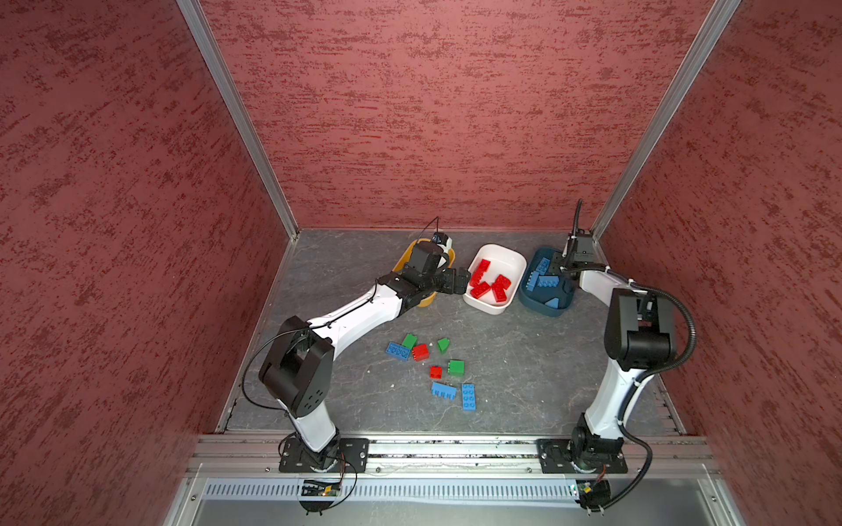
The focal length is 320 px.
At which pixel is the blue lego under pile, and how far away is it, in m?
(401, 353), 0.910 m
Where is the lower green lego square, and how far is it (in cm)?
(455, 367), 87.7 cm
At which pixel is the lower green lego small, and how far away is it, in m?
(443, 345), 0.916 m
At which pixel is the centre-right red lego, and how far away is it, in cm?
(479, 291), 104.4 cm
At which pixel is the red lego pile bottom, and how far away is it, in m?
(421, 353), 0.918 m
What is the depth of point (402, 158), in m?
1.020
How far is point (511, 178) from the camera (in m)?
1.074
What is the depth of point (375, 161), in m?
1.035
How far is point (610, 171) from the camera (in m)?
1.061
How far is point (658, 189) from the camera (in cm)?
94.8
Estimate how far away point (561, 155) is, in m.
1.010
